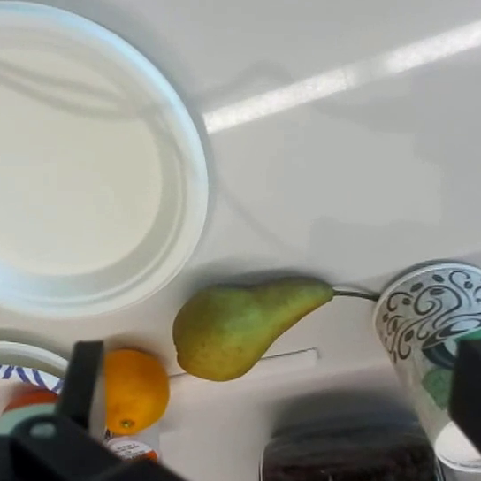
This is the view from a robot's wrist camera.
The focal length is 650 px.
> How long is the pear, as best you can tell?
9.6 cm
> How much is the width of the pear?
5.4 cm
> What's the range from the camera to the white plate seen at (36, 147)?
42.0 cm
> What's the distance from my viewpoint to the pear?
43.7 cm
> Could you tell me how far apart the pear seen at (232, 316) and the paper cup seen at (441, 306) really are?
13.3 cm
